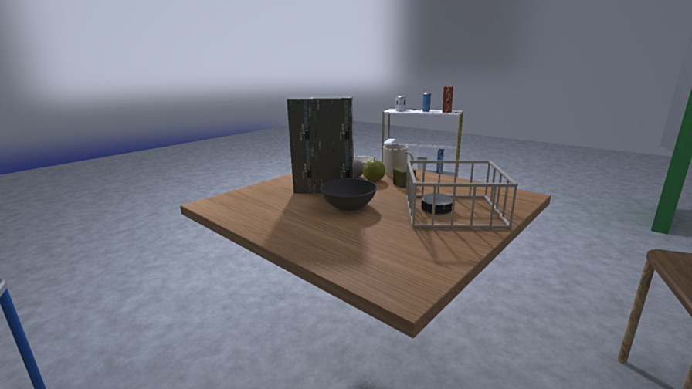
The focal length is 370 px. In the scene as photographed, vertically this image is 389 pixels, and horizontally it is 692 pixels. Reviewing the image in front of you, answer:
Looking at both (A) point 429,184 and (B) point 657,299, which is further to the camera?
(B) point 657,299

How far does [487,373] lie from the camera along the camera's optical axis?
1.328 metres

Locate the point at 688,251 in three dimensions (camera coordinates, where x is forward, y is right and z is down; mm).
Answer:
(2130, 1983, 329)

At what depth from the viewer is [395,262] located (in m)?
0.758

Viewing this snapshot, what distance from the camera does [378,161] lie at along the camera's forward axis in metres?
1.248

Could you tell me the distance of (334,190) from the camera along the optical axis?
3.601 ft

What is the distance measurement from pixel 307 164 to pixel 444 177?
19.35 inches

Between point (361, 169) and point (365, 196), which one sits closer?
point (365, 196)

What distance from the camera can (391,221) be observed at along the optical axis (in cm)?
95.3

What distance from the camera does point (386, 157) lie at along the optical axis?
1.351 m

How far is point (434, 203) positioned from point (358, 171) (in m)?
0.444

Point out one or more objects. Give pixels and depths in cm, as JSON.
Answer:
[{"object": "can", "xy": [440, 205], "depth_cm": 97.1}, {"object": "bowl", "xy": [348, 190], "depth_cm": 111.1}, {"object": "block", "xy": [401, 177], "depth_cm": 118.8}, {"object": "box", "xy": [320, 140], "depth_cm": 110.9}]

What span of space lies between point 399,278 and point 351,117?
54.6 centimetres

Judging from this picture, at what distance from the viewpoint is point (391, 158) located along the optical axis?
4.393 ft

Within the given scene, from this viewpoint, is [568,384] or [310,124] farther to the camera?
[568,384]

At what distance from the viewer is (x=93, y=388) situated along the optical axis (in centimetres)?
130.2

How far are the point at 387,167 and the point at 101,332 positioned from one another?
140.4cm

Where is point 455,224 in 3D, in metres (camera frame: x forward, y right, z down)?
(0.899, 0.267, 0.075)
